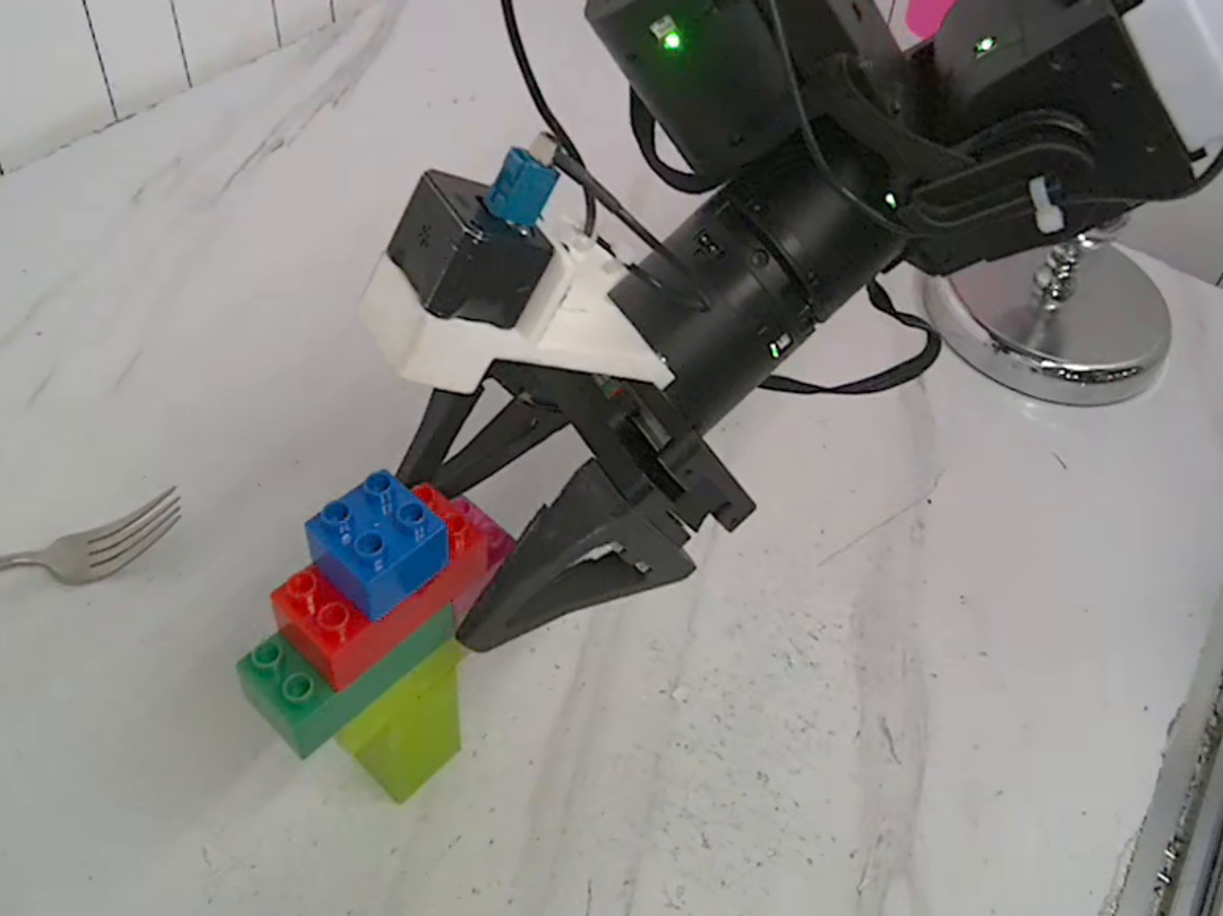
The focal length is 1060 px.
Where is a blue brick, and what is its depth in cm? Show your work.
Pixel: (378, 536)
Edges: (329, 580), (428, 506)
Size in pixels = √((428 − 329)² + (580 − 506)²) = 124 px
Actual size ≈ 3.8 cm
Depth = focal length × actual size / size in pixels = 1060 × 3.8 / 124 = 32.5 cm
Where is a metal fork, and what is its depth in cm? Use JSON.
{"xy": [84, 556], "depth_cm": 45.1}
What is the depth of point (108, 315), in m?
0.55
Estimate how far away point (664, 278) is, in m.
0.34
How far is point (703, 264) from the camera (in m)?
0.34
